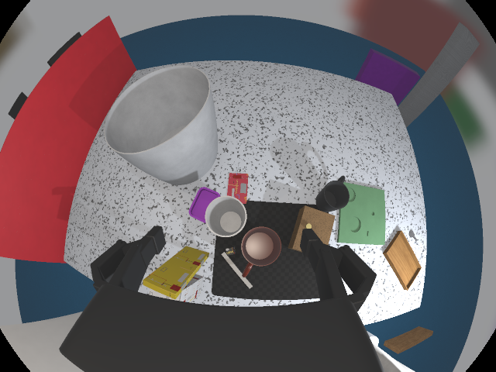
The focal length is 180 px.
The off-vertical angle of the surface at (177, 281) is 20 deg.
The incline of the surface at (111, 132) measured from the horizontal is 89 deg.
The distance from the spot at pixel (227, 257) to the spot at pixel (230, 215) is 10.9 centimetres.
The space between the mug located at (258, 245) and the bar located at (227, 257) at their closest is 2.2 centimetres.
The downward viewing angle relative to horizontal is 71 deg.
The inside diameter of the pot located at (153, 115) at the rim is 25.3 centimetres.
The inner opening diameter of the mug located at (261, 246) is 8.2 centimetres.
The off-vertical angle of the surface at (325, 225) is 90 deg.
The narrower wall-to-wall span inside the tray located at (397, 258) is 9.7 centimetres.
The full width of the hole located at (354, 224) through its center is 4.6 centimetres.
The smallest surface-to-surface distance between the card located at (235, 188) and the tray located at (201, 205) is 1.5 centimetres.
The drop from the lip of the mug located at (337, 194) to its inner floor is 6.7 centimetres.
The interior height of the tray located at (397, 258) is 1.7 centimetres.
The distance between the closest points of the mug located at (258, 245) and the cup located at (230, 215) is 1.3 centimetres.
